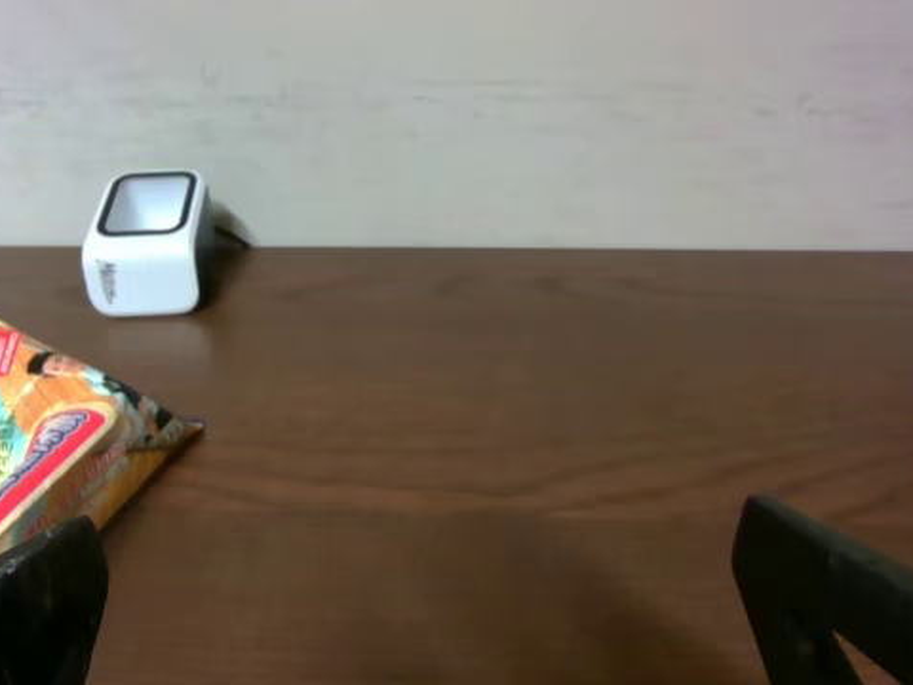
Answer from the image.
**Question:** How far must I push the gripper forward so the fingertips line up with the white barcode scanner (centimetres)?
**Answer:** 38

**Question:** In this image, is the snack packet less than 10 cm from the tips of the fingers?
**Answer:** no

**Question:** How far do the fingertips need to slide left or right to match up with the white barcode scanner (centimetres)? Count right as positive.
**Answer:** -20

